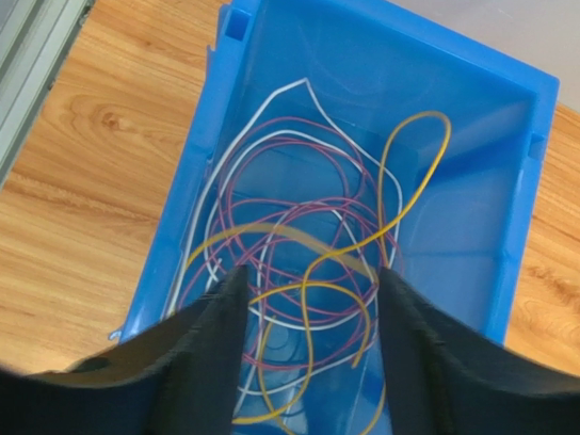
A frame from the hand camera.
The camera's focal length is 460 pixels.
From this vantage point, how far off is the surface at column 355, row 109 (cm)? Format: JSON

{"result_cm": 27.5}

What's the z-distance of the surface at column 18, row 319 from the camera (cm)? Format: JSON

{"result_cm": 25.8}

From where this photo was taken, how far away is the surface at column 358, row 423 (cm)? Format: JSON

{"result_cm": 27.2}

